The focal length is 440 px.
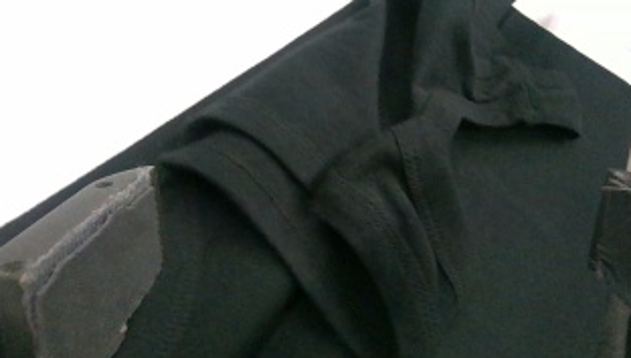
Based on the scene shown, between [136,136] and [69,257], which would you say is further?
[136,136]

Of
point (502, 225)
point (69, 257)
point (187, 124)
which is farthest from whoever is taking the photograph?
point (502, 225)

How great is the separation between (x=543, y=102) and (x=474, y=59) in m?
0.052

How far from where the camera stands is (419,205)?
0.508 feet

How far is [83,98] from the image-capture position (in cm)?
18.7

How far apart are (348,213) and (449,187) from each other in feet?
0.132

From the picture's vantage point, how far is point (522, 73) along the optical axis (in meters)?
0.249

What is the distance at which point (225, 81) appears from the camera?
21.3cm

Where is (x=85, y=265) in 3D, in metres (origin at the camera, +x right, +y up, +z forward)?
(-0.034, -0.013, 0.068)

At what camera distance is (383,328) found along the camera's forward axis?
0.522ft

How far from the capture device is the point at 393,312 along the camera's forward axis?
153 millimetres

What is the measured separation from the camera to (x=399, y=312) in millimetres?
153

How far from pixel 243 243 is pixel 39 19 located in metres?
0.147

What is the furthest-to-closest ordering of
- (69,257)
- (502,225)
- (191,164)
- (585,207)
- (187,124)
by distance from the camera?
(585,207) > (502,225) > (187,124) > (191,164) > (69,257)

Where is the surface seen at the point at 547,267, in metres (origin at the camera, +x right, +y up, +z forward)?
(0.112, -0.043, 0.209)

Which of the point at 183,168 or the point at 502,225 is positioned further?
the point at 502,225

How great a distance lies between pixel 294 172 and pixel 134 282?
8.4 centimetres

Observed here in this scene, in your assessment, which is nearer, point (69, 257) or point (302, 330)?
point (69, 257)

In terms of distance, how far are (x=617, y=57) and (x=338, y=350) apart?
34.5 cm

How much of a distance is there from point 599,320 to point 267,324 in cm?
15.8

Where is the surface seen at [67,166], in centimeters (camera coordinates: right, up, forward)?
(-9.3, 0.5, 17.0)

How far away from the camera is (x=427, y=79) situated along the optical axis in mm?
197

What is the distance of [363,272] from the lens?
0.159 m
